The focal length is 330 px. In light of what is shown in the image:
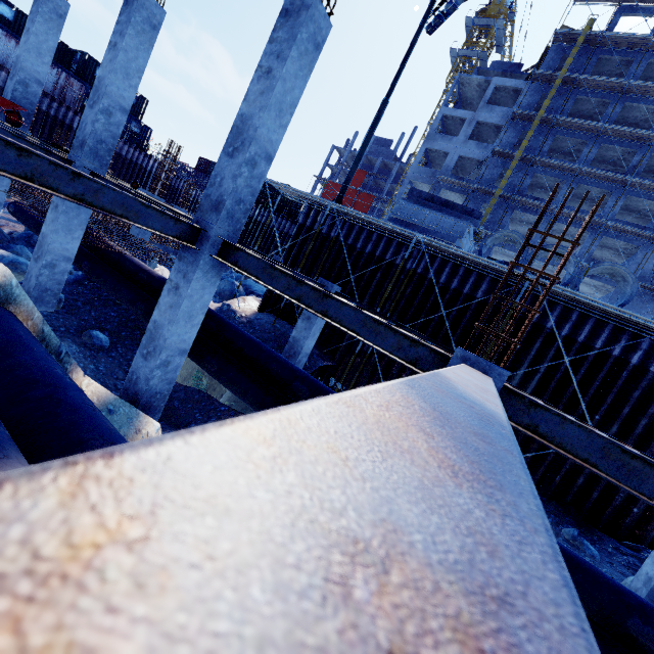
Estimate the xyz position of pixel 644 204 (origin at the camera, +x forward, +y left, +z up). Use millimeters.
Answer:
(30625, -29716, 11437)

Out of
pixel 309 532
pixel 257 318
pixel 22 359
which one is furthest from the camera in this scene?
pixel 257 318

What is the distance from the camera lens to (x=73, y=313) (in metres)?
10.7

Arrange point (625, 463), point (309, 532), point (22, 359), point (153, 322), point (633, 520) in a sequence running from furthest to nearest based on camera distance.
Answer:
point (633, 520) > point (153, 322) > point (22, 359) > point (625, 463) > point (309, 532)

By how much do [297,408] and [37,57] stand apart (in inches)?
601

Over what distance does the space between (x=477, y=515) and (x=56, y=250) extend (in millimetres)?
10761

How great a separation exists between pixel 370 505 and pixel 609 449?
4365 mm

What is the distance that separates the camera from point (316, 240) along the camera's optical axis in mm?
15906

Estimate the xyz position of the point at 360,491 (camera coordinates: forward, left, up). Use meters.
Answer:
(0.30, -0.03, -0.15)

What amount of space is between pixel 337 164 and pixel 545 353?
74.7 meters

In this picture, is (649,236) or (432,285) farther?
(649,236)

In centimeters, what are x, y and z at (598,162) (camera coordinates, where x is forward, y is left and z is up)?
(3416, -2834, 1713)

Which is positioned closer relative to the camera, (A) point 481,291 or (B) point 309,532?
(B) point 309,532

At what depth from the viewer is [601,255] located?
3525cm

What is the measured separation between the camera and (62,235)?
821 centimetres

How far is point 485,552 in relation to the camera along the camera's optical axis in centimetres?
30

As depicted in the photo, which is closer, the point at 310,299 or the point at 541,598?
the point at 541,598

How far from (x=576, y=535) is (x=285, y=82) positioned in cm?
1326

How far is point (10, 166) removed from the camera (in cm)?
355

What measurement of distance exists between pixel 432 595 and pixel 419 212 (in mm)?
18543

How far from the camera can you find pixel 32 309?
5090 millimetres

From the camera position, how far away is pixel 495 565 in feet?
0.93

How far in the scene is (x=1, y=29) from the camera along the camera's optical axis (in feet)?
75.0
